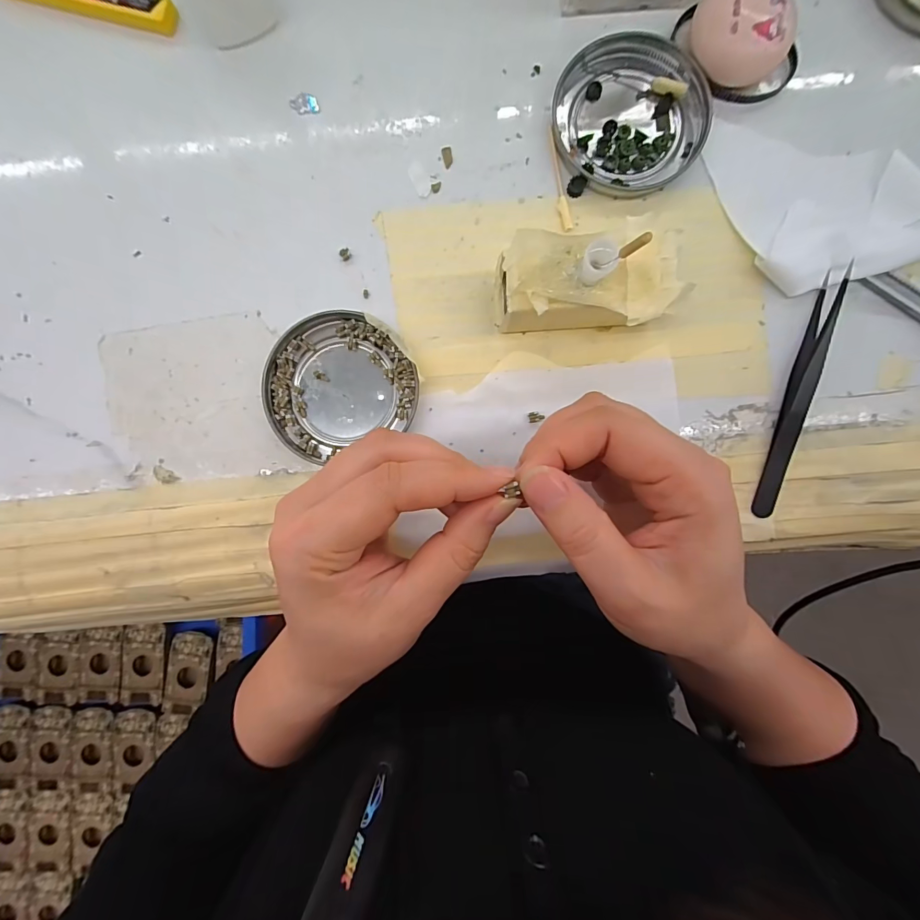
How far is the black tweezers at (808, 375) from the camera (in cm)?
21.3
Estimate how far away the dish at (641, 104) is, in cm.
21.8
